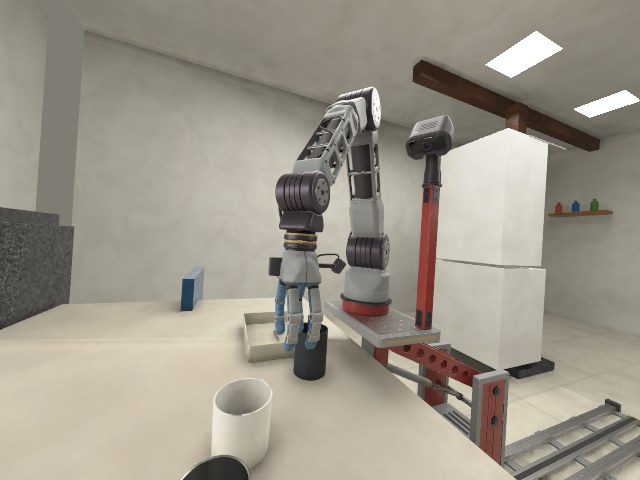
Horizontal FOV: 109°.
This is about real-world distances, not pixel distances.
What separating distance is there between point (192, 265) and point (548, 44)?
4.346 meters

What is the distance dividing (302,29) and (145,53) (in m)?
1.810

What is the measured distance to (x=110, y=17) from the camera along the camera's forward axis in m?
2.211

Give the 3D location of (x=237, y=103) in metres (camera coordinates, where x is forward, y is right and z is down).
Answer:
(2.919, -1.046, -1.731)

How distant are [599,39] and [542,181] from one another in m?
1.349

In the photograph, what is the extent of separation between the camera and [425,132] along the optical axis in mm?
579

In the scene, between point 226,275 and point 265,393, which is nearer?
point 265,393

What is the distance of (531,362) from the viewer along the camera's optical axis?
82.88 inches

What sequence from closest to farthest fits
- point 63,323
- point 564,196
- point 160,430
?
point 160,430 → point 63,323 → point 564,196

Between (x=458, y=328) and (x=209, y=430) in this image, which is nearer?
(x=209, y=430)

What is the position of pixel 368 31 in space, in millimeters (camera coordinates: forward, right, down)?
(2188, 461, -1982)

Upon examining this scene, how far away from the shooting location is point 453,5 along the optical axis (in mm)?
1907

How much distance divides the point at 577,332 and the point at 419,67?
441.1 cm

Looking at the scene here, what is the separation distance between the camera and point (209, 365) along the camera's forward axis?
0.638 meters

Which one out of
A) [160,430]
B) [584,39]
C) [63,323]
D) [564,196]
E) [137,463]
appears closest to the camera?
[137,463]

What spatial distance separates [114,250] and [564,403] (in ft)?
14.211

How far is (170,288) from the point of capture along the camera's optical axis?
8.830 feet

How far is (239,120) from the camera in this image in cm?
293.2

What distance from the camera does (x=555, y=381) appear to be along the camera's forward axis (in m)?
2.079

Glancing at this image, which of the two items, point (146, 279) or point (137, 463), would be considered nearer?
point (137, 463)

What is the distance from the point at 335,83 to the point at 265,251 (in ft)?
7.694

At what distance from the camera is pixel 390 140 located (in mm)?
3782

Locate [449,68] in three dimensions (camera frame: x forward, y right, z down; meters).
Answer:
(2.575, 1.449, -1.918)
